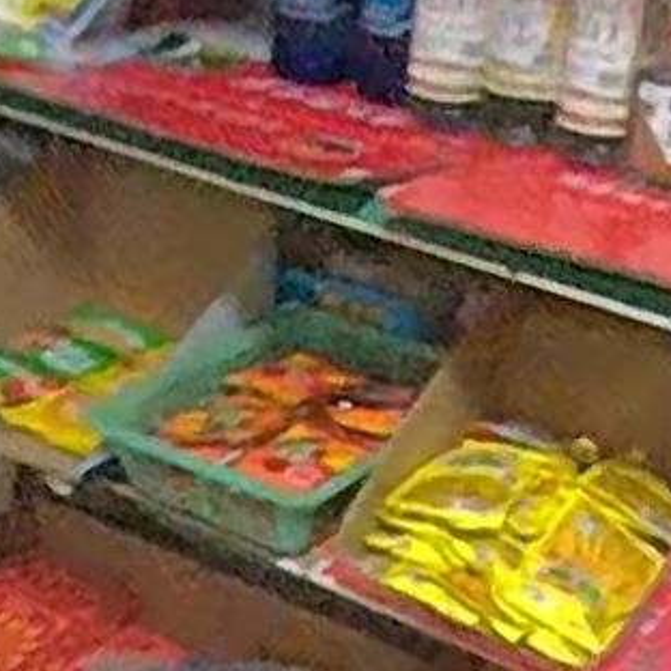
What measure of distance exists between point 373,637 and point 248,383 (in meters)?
0.28

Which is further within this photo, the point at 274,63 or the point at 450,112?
the point at 274,63

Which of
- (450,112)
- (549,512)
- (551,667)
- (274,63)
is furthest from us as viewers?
(274,63)

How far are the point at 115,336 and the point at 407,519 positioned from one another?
1.560 feet

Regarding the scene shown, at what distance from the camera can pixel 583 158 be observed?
1077 millimetres

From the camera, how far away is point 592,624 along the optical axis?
94.8 cm

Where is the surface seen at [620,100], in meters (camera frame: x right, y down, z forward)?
(0.214, -0.176, 1.044)

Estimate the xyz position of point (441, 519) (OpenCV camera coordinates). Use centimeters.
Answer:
(7.9, 13.7, 102.6)

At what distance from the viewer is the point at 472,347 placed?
42.93 inches

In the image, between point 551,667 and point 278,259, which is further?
point 278,259

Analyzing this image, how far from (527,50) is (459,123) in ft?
0.30

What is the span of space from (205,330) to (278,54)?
10.24 inches

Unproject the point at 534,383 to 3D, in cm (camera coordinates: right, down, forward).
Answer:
(16.1, 3.9, 111.8)

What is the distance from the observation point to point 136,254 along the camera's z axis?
58.91 inches

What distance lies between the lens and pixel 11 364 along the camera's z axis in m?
1.32

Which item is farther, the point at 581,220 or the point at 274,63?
the point at 274,63

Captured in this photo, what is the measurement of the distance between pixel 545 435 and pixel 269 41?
0.47 metres

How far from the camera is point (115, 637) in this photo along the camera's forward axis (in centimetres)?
157.5

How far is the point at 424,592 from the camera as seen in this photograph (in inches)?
39.25

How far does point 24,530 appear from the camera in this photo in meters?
1.55

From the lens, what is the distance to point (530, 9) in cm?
106.1

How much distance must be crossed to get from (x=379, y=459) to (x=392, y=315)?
32.7 centimetres

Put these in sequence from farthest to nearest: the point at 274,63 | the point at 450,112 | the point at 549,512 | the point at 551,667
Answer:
the point at 274,63
the point at 450,112
the point at 549,512
the point at 551,667
